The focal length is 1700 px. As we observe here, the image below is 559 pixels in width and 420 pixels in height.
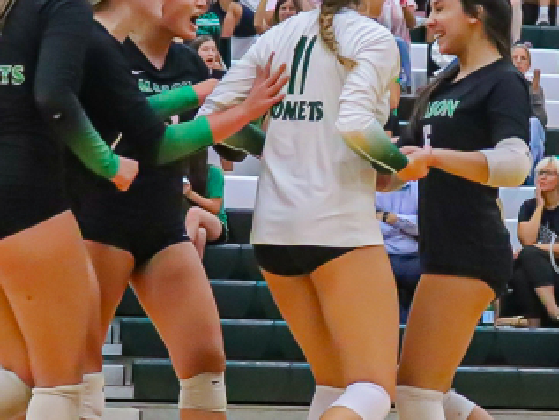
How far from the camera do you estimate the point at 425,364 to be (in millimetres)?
4909

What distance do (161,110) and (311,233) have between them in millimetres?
541

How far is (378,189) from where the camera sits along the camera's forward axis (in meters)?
4.86

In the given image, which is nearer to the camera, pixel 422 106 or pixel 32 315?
pixel 32 315

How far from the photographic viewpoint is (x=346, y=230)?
4.61 meters

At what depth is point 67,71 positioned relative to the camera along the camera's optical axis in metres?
4.26

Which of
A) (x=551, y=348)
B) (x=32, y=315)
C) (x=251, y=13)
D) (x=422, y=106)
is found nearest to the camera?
(x=32, y=315)

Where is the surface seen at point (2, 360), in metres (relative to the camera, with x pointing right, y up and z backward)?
(-0.77, -0.42, -4.73)

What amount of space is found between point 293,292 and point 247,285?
616 cm

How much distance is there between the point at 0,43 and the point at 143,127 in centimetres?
45

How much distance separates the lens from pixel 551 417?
10.6 meters

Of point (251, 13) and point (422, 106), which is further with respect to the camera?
point (251, 13)

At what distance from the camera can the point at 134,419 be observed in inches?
387

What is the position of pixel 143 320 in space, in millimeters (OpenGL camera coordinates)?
(-842, -683, -10520)

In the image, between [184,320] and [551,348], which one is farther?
[551,348]

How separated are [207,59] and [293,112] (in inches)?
261

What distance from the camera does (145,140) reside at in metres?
4.53

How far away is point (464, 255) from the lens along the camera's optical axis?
4.90 meters

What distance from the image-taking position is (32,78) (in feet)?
14.2

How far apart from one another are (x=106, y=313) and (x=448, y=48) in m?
1.27

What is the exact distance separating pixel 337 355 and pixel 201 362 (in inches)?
16.4

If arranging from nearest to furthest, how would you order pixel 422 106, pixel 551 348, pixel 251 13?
pixel 422 106 < pixel 551 348 < pixel 251 13

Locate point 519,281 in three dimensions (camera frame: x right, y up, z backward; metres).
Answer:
(1.60, -0.47, -11.44)
